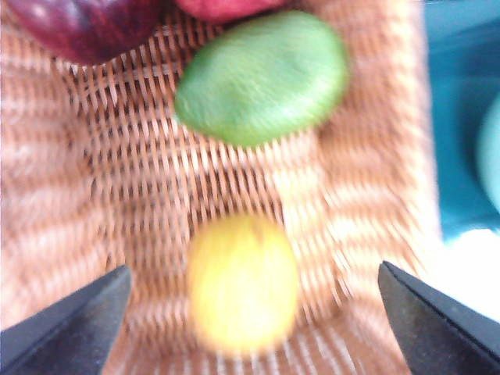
TCP lateral offset to the wicker basket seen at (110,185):
Left by 8cm
the wicker basket depth along approach from the fingertips:
8cm
